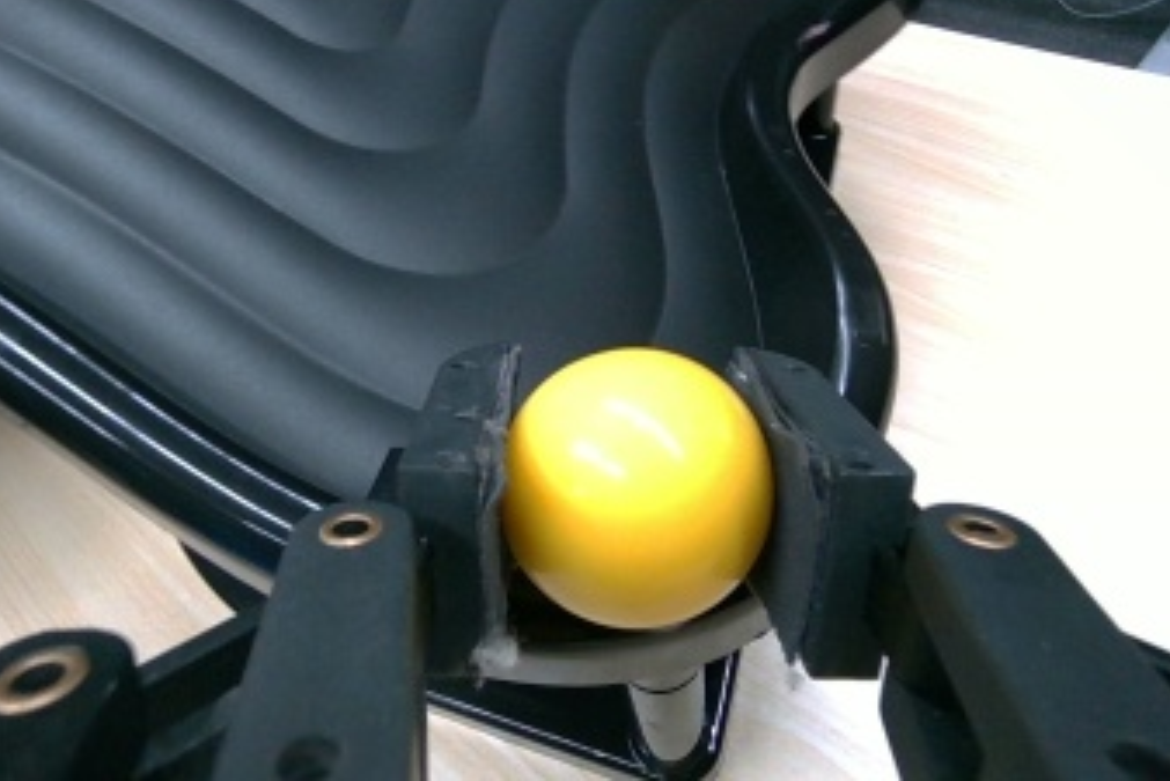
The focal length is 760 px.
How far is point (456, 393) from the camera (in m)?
0.089
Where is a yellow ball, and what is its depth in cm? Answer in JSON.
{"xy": [637, 501], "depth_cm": 8.0}
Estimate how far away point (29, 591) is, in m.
0.247
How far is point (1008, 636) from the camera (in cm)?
5.6
